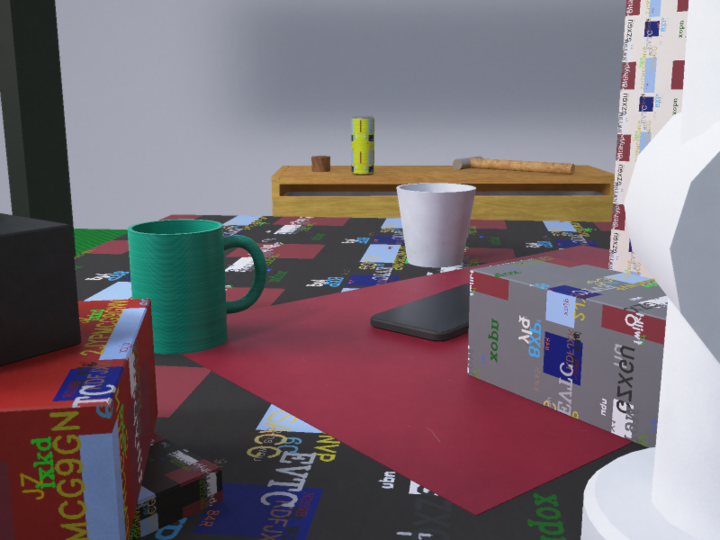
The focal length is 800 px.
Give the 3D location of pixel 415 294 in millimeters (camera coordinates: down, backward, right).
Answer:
(24, -772, 53)

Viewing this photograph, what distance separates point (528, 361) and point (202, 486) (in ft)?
0.74

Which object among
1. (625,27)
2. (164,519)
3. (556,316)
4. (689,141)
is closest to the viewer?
(689,141)

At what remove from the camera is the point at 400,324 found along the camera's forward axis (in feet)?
2.12

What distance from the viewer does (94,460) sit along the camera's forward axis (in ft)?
0.95

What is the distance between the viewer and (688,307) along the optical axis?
24.7 cm

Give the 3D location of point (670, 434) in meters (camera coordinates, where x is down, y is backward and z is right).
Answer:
(0.061, -0.297, 0.114)

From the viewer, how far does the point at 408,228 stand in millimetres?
893

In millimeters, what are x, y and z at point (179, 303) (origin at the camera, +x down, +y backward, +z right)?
(25, -591, -133)

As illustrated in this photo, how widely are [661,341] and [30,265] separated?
0.31 meters

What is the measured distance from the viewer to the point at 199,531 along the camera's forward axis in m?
0.36

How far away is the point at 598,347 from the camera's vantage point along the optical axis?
0.46m

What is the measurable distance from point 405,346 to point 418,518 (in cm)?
25.2

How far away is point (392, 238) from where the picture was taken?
1.07m

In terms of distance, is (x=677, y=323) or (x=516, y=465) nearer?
(x=677, y=323)

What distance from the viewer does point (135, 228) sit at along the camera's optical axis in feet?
2.03

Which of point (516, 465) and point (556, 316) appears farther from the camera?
point (556, 316)

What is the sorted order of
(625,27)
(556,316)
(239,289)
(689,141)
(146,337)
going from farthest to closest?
(239,289) > (625,27) > (556,316) > (146,337) > (689,141)

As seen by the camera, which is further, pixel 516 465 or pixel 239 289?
pixel 239 289

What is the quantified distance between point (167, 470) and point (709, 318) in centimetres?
25.2

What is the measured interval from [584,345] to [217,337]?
0.28m

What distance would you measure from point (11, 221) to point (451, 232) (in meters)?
0.59

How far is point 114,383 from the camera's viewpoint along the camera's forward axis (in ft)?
1.00
